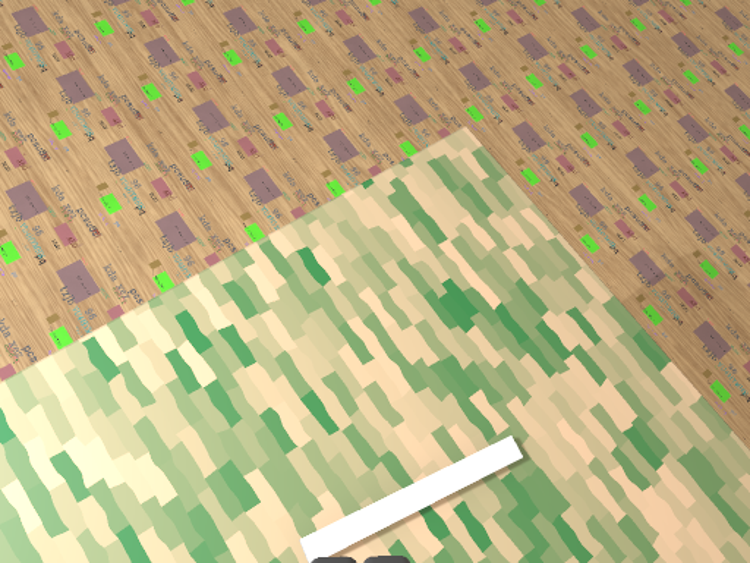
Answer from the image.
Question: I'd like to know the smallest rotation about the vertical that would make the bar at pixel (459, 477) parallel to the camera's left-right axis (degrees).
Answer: 26°

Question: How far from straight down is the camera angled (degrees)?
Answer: 26°

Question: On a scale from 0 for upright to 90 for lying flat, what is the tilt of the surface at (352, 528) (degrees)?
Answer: 90°

